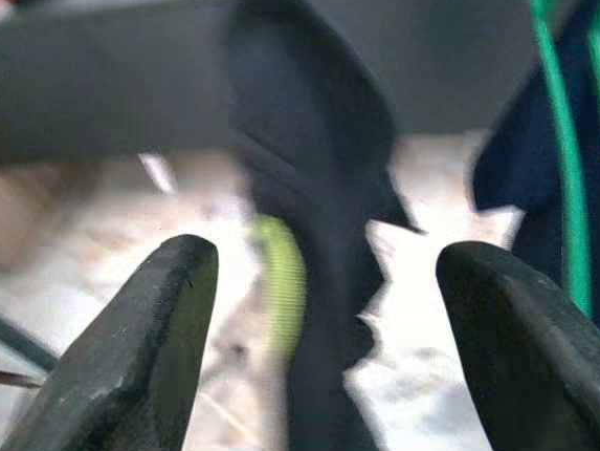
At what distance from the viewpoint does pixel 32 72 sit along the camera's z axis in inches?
33.35

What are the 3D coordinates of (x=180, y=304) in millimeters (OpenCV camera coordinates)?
(-19, 13, 69)

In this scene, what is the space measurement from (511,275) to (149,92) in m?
0.91

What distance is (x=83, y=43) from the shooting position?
2.659 ft

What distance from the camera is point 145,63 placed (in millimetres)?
825

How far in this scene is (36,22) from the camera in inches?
31.19

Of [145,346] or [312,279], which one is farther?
[312,279]

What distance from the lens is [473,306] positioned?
3.28 inches

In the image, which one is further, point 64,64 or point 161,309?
point 64,64

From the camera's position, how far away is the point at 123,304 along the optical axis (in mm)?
66

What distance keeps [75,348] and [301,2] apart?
98mm

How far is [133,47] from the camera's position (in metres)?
0.81

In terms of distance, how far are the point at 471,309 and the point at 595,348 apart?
27mm

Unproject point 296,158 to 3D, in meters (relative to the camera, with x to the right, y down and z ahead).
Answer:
(-0.001, -0.018, 0.113)

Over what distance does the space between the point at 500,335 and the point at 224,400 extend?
2.733ft

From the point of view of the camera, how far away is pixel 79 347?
60 mm

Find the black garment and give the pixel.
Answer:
(316, 241)
